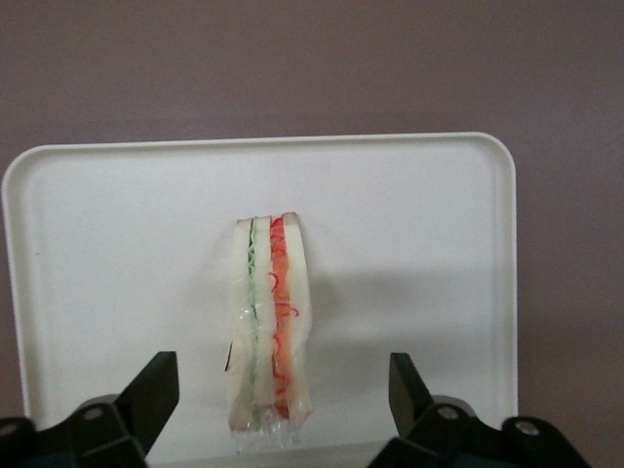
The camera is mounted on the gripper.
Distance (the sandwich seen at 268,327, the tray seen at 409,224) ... 6 inches.
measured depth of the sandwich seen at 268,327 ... 9 inches.
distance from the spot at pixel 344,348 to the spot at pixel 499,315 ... 5 inches.
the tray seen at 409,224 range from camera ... 12 inches.
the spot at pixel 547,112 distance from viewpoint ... 12 inches.
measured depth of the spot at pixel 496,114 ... 12 inches.
